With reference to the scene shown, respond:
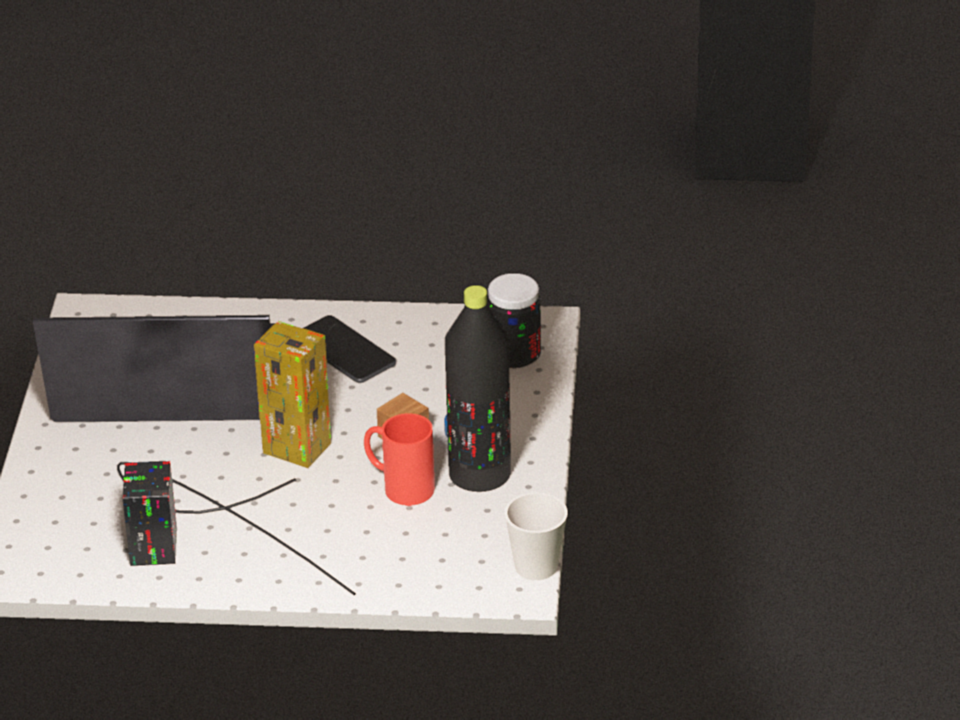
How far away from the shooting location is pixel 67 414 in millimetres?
4361

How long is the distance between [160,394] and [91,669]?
3.415 feet

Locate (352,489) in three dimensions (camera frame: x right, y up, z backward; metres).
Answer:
(-0.178, -0.181, -4.243)

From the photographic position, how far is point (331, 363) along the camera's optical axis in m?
4.467

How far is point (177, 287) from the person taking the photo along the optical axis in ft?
20.101

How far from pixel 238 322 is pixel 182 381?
148mm

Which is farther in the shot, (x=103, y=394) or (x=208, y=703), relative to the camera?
(x=208, y=703)

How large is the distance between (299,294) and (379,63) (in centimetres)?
89.2

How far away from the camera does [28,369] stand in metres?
5.916

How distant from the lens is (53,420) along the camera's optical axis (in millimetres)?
4374

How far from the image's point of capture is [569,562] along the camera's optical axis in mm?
5429

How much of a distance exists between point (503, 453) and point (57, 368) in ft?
2.115

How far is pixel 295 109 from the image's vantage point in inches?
262.00

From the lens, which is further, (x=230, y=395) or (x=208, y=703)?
(x=208, y=703)

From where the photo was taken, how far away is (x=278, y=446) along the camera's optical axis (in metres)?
4.285

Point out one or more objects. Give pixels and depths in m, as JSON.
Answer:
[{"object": "bottle", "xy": [478, 397], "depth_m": 4.133}, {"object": "box", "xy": [150, 513], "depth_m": 4.065}]

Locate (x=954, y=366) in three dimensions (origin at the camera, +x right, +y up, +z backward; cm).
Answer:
(91.6, -1.3, -587.0)

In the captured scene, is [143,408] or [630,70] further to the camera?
[630,70]
